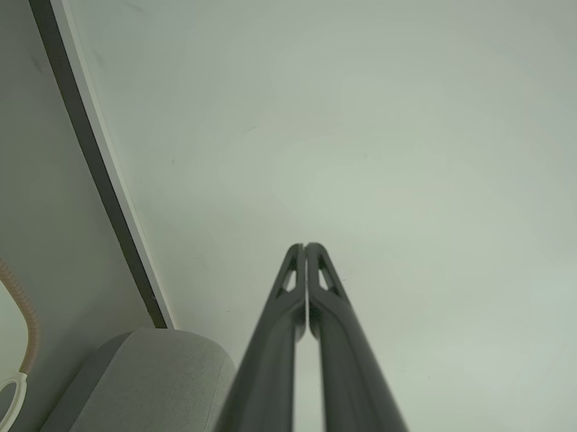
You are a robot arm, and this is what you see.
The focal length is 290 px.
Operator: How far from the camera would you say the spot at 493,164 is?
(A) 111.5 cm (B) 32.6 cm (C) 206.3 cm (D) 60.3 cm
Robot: (D)
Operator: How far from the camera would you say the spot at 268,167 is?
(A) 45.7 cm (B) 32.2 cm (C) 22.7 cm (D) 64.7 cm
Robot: (D)
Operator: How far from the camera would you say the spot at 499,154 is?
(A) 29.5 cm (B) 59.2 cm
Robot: (B)
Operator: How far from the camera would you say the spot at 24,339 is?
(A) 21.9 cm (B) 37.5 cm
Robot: (B)
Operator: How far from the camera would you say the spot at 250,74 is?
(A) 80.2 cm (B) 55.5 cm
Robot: (B)
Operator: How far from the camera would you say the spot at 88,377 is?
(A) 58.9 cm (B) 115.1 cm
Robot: (A)
